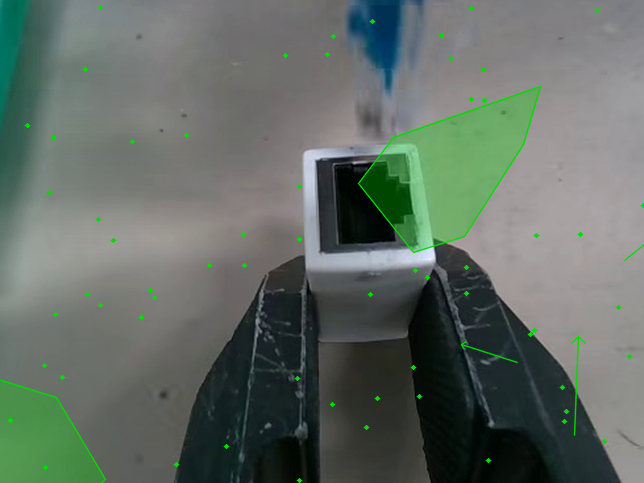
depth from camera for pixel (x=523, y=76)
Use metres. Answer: 0.126
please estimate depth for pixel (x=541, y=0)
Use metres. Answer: 0.134
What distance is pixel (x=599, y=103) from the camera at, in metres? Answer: 0.122
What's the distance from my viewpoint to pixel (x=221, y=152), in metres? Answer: 0.123
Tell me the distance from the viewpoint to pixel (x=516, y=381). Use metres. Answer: 0.063
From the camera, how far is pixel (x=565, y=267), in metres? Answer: 0.105
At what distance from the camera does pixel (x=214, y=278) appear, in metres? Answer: 0.108
